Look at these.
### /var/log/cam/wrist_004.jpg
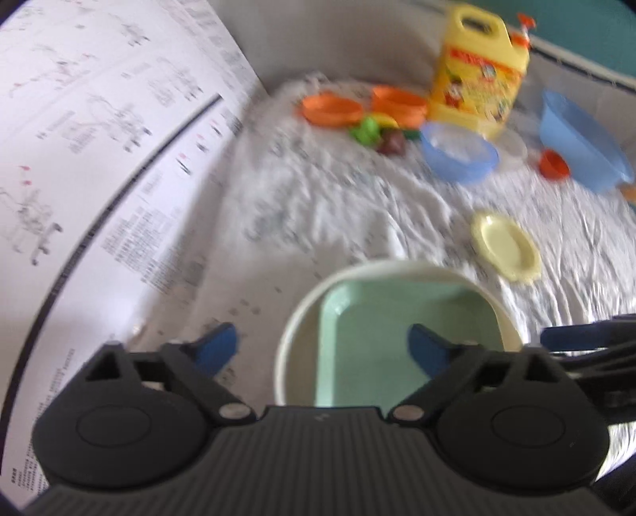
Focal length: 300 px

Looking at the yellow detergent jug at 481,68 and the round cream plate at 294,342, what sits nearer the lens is the round cream plate.
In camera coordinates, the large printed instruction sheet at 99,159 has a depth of 21.6 centimetres.
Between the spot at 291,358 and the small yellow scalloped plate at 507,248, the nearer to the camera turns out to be the spot at 291,358.
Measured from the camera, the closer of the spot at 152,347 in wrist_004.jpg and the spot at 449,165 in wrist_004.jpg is the spot at 152,347 in wrist_004.jpg.
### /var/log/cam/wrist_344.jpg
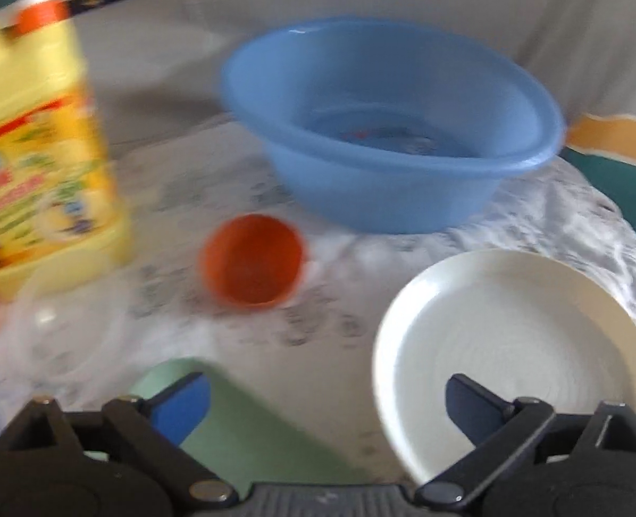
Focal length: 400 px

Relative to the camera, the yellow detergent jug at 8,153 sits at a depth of 19.2 centimetres.
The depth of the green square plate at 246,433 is 19.2 centimetres.
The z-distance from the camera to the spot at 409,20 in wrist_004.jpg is 42.3 centimetres.
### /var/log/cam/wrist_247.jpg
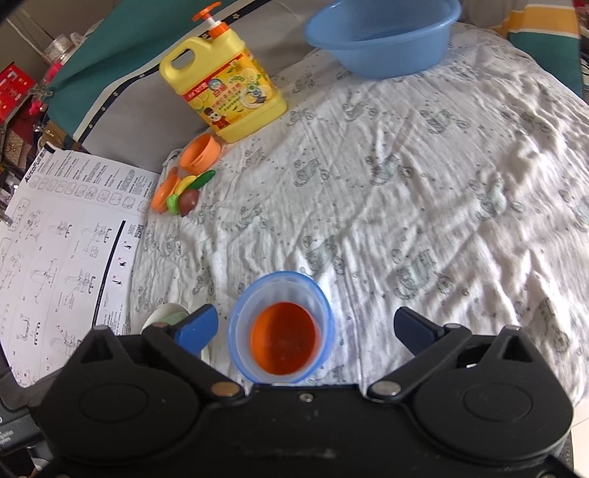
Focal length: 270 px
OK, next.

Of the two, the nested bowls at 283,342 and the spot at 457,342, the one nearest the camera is the spot at 457,342.
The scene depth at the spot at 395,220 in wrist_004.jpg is 29.2 centimetres.
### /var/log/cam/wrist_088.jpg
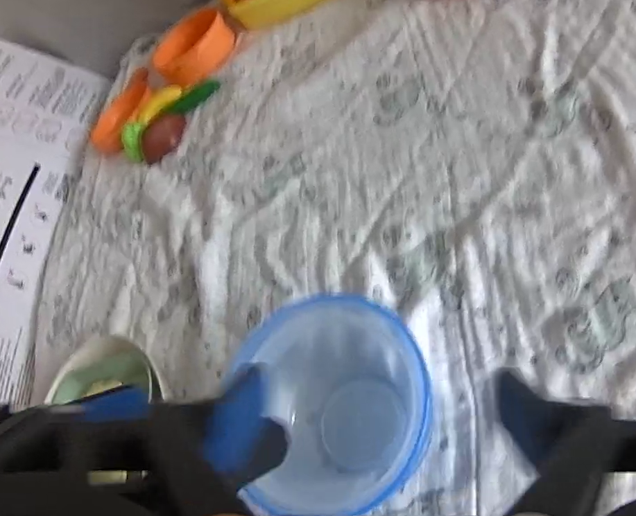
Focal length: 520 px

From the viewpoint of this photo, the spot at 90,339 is 41.7 centimetres away.
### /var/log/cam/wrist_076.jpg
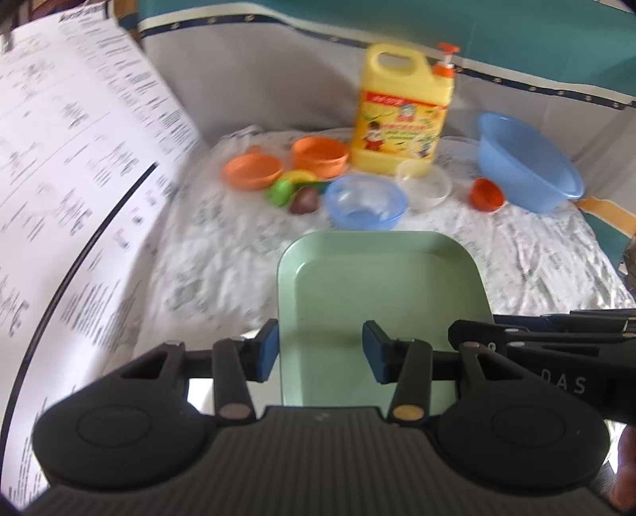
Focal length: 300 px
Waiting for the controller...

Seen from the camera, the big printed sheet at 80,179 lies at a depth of 29.5 centimetres.
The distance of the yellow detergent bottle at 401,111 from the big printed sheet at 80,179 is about 49.1 centimetres.
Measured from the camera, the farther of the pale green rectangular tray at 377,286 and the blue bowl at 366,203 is the blue bowl.
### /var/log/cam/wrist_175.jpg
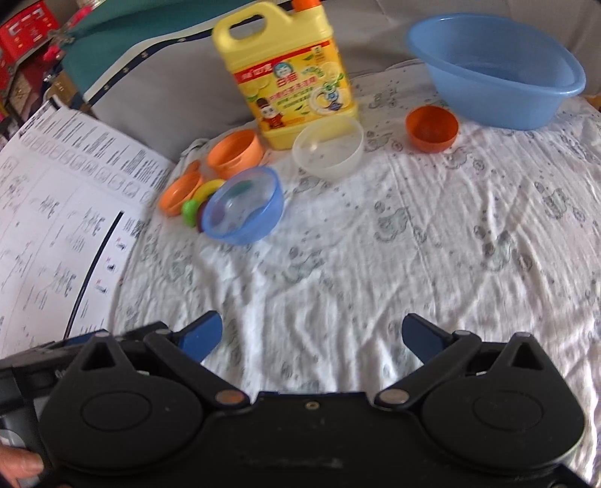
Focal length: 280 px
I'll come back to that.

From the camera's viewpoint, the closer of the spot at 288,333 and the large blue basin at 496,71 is the spot at 288,333.
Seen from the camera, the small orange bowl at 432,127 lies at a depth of 30.6 centimetres.
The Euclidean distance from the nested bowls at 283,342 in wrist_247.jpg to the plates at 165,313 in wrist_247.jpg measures 22.4 centimetres.
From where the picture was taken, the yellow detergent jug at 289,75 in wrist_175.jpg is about 31.0 centimetres away.
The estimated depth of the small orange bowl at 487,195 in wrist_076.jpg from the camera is 46.3 centimetres.
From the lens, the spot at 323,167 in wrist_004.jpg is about 33.8 centimetres away.
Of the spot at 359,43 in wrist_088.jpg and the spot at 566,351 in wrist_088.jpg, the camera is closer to the spot at 566,351 in wrist_088.jpg.
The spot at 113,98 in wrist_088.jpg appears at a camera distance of 62.0 centimetres.
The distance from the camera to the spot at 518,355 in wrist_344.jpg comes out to 21.6 centimetres.
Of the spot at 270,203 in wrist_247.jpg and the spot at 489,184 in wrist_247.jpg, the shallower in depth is the spot at 489,184 in wrist_247.jpg.
